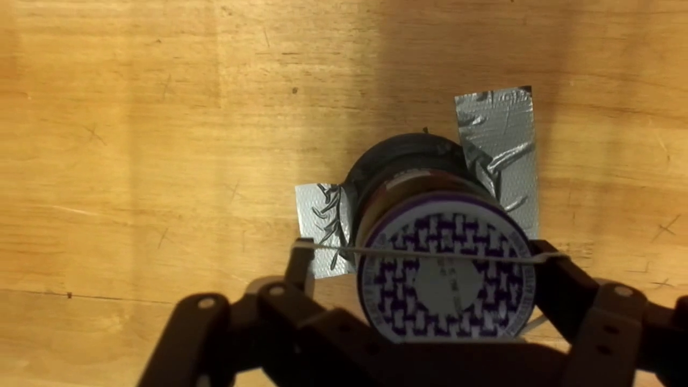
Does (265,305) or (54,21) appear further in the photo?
(54,21)

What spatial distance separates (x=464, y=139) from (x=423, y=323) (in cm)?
15.3

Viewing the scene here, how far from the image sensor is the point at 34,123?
29.0 centimetres

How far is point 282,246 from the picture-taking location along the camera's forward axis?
0.291m

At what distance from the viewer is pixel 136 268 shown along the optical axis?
304 millimetres

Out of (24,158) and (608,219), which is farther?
(24,158)

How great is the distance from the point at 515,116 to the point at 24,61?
34.6cm

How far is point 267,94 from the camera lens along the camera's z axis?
0.893 feet

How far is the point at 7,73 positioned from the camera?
0.285 m

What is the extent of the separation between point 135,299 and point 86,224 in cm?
6.8

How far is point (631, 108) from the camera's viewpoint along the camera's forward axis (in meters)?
0.254

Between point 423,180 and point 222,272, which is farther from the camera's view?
point 222,272

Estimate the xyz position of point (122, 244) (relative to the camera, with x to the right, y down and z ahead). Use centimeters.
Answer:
(-17.0, 3.7, 30.2)

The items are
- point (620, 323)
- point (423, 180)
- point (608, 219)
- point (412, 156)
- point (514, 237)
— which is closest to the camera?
point (620, 323)

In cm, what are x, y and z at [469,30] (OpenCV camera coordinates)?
(8.0, -10.6, 25.4)

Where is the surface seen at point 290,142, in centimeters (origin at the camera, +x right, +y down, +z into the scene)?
(-3.9, -3.7, 27.7)

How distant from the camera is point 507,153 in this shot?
0.869 feet

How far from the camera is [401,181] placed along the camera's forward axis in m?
0.179

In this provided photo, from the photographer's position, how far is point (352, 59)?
0.263m

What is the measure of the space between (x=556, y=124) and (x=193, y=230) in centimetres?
26.5

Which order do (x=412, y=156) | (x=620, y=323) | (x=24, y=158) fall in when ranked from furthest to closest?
(x=24, y=158) > (x=412, y=156) > (x=620, y=323)

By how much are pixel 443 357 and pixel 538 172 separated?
21.3 cm

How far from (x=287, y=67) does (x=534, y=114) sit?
16.7cm
